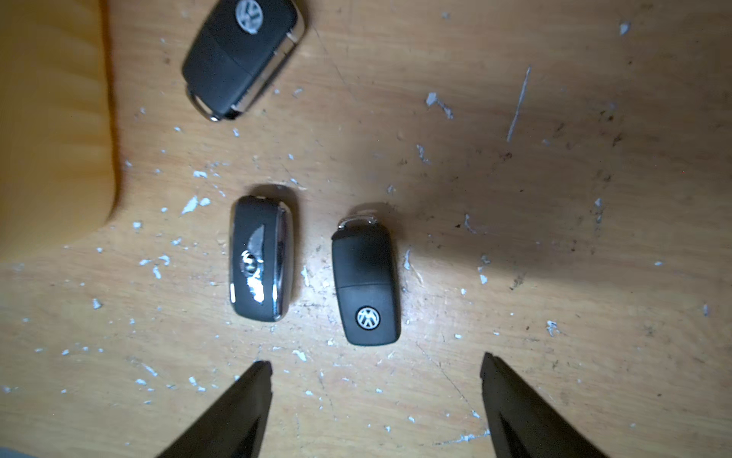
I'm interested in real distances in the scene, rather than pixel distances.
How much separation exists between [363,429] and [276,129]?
18.7cm

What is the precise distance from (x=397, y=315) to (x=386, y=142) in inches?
3.38

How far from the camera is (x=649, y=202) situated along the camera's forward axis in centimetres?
12.6

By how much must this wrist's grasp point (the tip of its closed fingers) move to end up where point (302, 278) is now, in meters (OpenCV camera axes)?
(-0.042, -0.021, 0.062)

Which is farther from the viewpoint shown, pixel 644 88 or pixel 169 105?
pixel 169 105

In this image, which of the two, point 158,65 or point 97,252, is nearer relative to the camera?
point 158,65

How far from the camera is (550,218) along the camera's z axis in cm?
13.3

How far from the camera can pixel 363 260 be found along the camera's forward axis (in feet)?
0.43

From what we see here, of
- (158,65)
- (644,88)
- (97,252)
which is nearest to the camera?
(644,88)

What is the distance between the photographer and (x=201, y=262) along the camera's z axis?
16.3cm

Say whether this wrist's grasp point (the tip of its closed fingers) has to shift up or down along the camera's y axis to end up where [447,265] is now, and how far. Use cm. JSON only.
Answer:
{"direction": "up", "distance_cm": 3.0}

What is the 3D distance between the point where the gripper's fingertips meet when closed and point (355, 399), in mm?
94

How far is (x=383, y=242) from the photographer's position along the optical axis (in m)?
0.13

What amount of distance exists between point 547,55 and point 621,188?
7.1 cm

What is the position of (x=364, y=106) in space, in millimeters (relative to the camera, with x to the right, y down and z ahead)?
(-3, -58, 133)

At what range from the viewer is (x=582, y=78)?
11.9 centimetres

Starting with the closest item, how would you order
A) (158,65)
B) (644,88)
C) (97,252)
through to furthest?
(644,88)
(158,65)
(97,252)

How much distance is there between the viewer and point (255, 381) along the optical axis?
85 mm

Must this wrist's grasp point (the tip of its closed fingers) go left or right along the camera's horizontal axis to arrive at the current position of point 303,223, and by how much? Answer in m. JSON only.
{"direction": "left", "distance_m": 0.040}

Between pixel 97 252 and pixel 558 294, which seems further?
pixel 97 252

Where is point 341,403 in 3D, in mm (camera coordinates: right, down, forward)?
(-20, 111, 171)

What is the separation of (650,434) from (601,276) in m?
0.10

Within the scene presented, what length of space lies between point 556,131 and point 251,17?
0.499 feet

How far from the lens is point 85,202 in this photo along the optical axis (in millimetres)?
138

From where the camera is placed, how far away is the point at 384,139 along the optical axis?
0.442ft

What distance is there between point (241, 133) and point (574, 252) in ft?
0.62

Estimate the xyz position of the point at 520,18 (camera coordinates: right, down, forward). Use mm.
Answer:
(69, -89, 117)
